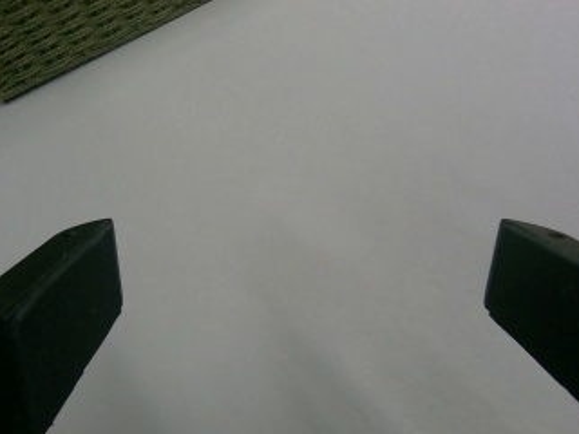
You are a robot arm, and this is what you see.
For point <58, 178> versus point <322, 295>, closer to the camera is point <322, 295>.
For point <377, 340> versus point <306, 174>, closer to the camera is point <377, 340>.
For point <446, 55> versus point <522, 415>, closer to the camera is point <522, 415>.
The Euclidean distance from point <522, 415> to point <306, 174> measures 6.4 in.
Point <194, 149> is at a depth of 10.9 in.
Taking depth into account, point <322, 295> and point <377, 340> are 1.4 in apart.
The 3D distance between point <446, 55> and point <194, 149> comes to 8.0 in.
